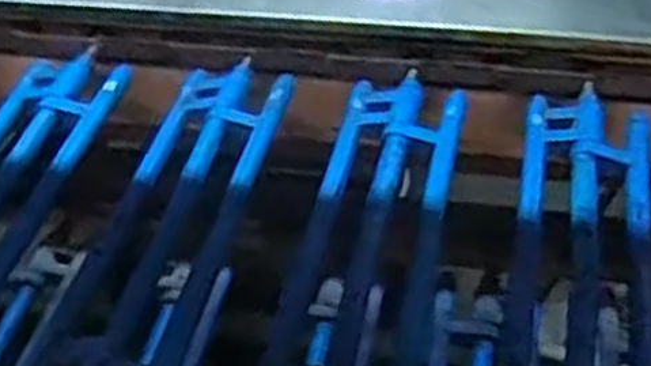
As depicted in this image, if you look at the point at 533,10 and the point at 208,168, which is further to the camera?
the point at 533,10

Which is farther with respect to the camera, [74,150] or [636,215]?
[74,150]

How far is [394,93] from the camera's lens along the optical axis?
2.668 ft

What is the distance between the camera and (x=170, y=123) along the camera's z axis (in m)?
0.799

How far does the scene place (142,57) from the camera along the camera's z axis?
0.895m

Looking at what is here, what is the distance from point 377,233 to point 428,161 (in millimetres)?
87

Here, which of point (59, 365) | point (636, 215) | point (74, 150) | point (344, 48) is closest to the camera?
point (59, 365)

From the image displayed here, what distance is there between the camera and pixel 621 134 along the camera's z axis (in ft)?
2.475

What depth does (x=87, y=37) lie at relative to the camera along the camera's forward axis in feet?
2.981

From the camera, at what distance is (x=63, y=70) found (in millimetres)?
856

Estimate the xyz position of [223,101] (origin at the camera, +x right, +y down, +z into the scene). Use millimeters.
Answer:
(-82, -66, 814)

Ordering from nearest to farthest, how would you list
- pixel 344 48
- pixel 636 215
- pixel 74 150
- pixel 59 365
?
1. pixel 59 365
2. pixel 636 215
3. pixel 74 150
4. pixel 344 48

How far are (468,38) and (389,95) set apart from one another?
3.92 inches

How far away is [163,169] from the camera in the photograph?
0.767 meters

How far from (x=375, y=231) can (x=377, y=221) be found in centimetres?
1.1

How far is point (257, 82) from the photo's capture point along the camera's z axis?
840mm

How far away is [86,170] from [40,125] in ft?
0.593

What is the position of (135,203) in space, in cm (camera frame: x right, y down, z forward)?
(-13.8, 1.5, 73.4)

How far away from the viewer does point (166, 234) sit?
0.699 metres

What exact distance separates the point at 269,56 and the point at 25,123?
0.208m

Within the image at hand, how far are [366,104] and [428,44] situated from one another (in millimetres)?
95

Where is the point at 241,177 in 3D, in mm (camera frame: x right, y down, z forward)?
(-62, -4, 744)
